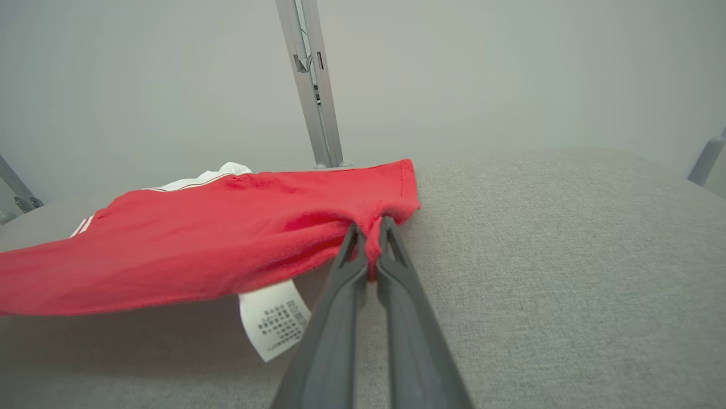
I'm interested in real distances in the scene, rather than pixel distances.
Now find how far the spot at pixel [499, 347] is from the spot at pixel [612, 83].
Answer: 73.0 cm
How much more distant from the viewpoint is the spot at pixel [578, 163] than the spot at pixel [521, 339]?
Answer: 18.5 cm
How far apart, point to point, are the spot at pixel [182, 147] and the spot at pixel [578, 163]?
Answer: 86.2 cm
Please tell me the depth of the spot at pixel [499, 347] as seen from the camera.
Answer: 17.8 cm
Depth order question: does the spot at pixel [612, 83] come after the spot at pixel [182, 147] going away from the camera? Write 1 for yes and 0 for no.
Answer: 0
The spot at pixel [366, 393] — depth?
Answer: 16.5 cm
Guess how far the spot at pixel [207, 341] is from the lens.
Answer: 20.3 cm
